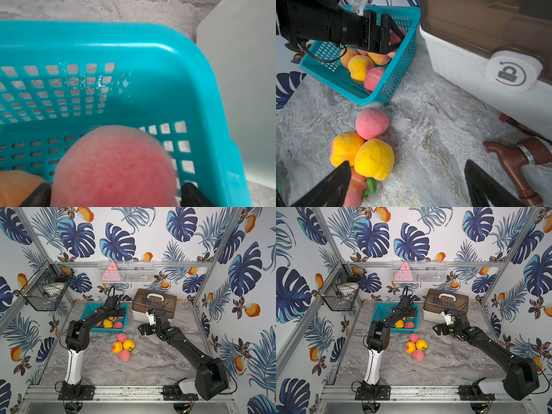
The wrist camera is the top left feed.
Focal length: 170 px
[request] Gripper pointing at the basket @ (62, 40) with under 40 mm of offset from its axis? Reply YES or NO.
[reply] NO.
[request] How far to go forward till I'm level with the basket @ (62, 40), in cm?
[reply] 1.9 cm.
